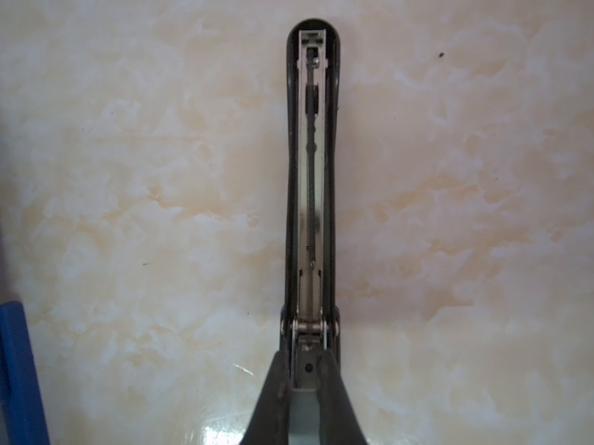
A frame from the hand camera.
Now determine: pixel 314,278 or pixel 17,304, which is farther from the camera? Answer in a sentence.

Of the pair pixel 314,278 and pixel 17,304, the one farther out is pixel 17,304.

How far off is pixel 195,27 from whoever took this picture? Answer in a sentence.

Pixel 195,27 has a depth from the camera of 162 mm.

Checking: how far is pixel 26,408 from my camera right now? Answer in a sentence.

From where the picture was taken, pixel 26,408 is about 142 mm away.

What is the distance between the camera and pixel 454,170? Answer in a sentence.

From the lens, pixel 454,170 is about 140 mm away.

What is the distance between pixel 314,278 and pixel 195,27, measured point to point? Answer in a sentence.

distance from pixel 314,278 to pixel 195,27 is roughly 166 mm

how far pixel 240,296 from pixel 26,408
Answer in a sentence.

Pixel 26,408 lies at a distance from pixel 240,296 of about 133 mm.

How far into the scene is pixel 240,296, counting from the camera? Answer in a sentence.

Pixel 240,296 sits 144 mm from the camera.

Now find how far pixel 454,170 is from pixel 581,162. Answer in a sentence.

The vector from pixel 581,162 to pixel 454,170 has a length of 68 mm.

